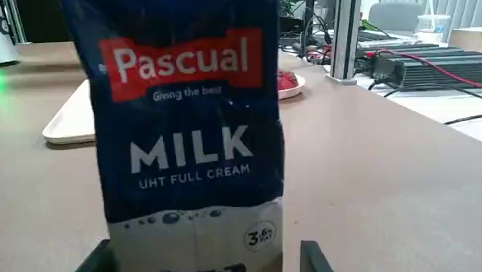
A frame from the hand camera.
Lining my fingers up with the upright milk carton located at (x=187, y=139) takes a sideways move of 6 mm left.
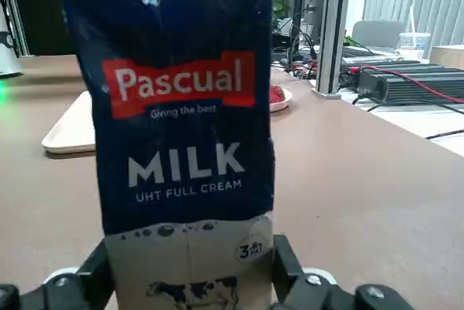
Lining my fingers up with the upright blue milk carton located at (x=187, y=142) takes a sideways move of 1 mm left.
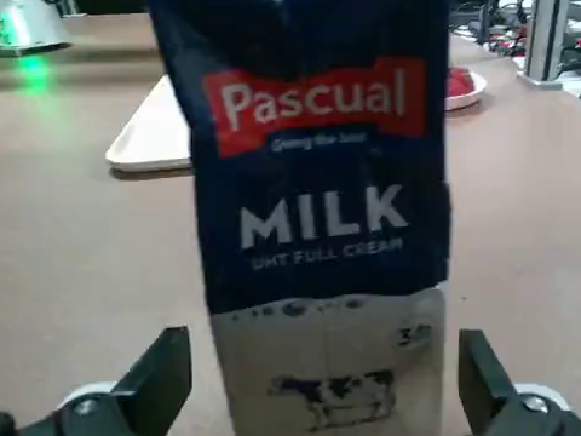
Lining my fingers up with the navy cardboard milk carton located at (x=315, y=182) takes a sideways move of 1 mm left.
